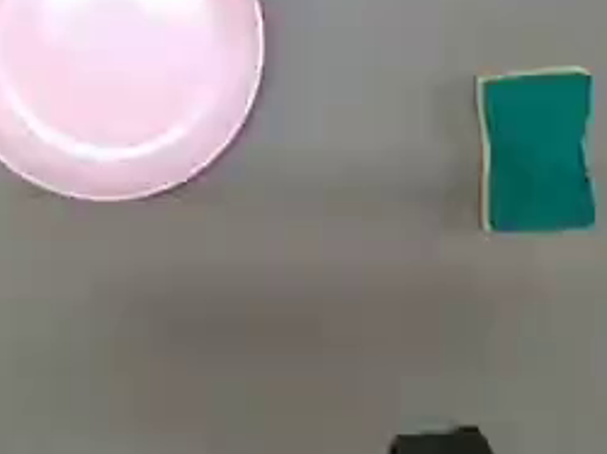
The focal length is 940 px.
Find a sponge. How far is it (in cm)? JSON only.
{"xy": [532, 112], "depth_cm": 59.4}
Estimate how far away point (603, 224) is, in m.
0.620
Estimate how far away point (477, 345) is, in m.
0.633
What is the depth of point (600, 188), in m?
0.616
